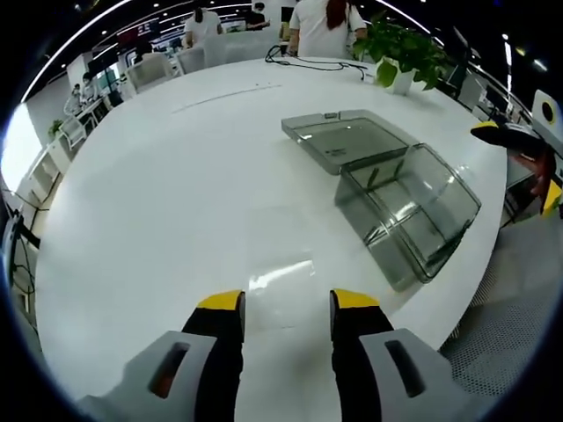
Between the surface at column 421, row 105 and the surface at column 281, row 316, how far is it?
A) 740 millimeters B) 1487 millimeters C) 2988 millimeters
A
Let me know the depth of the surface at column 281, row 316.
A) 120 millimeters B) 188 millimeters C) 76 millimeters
A
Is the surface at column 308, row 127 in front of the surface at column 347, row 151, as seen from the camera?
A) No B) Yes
A
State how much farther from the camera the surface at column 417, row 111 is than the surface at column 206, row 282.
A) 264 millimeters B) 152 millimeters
A
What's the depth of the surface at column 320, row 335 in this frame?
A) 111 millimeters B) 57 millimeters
A
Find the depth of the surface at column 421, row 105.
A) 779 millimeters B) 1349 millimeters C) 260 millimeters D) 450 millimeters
D
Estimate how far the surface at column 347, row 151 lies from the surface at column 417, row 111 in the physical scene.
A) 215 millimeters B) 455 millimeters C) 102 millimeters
B
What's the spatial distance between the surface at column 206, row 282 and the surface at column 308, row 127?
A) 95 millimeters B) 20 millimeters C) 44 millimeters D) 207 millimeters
D
